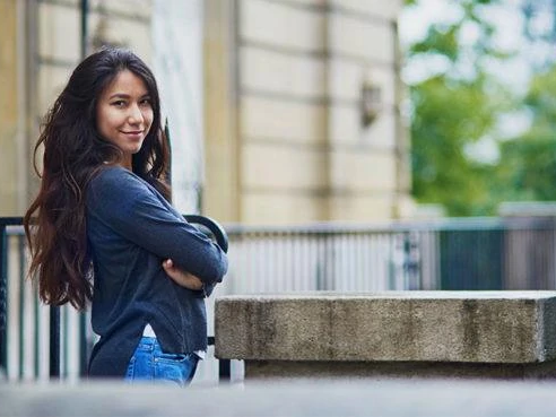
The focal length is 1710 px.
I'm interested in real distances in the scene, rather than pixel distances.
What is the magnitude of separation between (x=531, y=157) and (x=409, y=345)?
29.9m

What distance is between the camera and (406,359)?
5939 mm

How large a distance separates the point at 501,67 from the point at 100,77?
58.7m

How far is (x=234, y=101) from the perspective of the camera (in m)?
16.5

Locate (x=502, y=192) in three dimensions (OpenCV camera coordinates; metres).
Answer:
(6.02, -0.42, 45.75)

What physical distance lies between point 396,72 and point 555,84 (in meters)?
26.8

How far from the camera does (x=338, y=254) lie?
16.0 metres

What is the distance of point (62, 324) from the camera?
12.1m

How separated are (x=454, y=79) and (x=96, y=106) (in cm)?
4371

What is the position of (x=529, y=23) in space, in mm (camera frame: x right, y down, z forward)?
(10230, -7540, 69384)

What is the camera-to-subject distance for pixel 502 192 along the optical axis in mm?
45750

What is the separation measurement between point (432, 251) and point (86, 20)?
5.85 m

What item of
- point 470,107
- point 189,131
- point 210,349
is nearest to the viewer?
point 210,349

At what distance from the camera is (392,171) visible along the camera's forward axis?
19806 mm

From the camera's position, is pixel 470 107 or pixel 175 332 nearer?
pixel 175 332

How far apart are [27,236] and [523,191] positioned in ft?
105

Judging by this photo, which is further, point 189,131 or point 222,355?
point 189,131

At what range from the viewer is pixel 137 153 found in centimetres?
574

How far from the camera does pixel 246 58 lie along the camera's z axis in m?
16.7

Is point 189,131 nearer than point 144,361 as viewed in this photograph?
No

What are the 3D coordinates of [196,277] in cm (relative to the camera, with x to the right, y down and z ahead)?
(-25, 21, 531)

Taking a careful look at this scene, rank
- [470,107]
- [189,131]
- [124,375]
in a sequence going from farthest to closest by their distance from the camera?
[470,107], [189,131], [124,375]

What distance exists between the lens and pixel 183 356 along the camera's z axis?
5244mm
